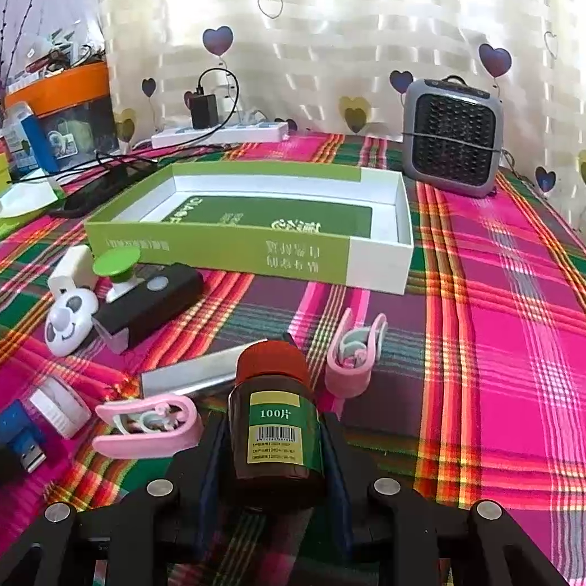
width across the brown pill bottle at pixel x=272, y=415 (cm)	3
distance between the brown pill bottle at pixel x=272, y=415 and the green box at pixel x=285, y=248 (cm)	13
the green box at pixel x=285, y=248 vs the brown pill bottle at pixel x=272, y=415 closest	brown pill bottle
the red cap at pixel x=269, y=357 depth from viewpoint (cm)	12
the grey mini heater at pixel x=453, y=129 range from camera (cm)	29
